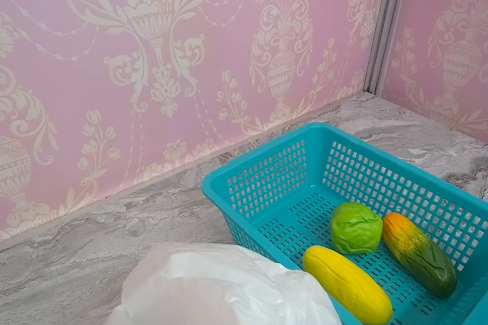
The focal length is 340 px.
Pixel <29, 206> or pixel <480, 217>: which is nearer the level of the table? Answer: pixel <29, 206>
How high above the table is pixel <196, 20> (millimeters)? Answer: 242
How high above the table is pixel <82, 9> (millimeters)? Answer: 285
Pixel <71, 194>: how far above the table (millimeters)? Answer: 17
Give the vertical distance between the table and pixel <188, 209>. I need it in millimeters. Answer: 0
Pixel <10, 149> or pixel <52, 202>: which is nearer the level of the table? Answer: pixel <52, 202>
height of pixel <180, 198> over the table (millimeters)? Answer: 0
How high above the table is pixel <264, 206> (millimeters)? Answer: 19
